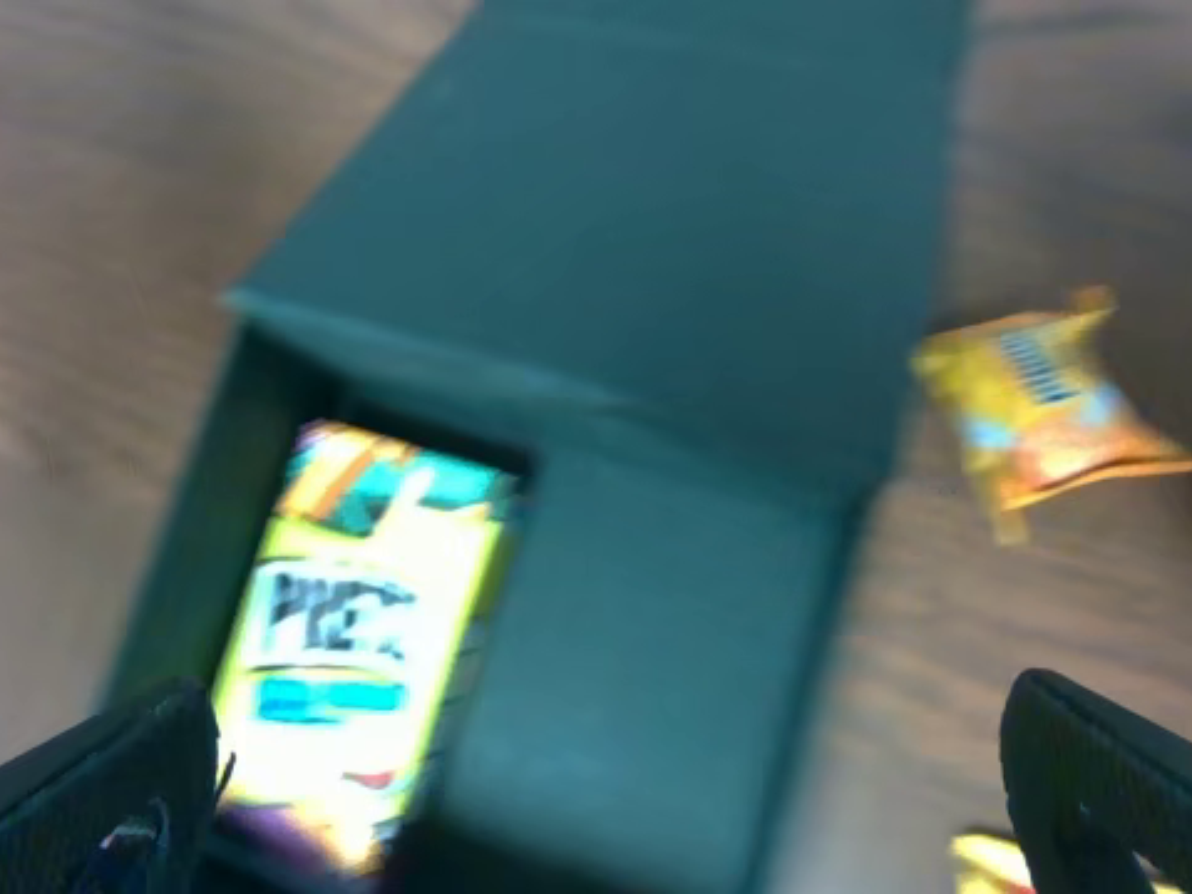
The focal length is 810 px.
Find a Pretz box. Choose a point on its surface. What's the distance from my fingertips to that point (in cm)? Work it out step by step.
Where the fingertips would meet: pixel (594, 739), depth ≈ 9.5 cm
Pretz box: pixel (368, 619), depth ≈ 26.7 cm
Forward = object depth − fingertip depth = 26.7 − 9.5 = 17.2 cm
Right of the fingertips ≈ -7.5 cm
Down from the fingertips ≈ 2.4 cm
Total distance = √(forward² + right² + down²) = √(17.2² + (-7.5)² + 2.4²) = 18.9 cm
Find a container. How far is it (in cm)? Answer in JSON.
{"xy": [654, 619], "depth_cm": 28.5}
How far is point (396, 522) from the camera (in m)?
0.275
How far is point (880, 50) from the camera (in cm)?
31.2
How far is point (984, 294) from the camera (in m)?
0.289
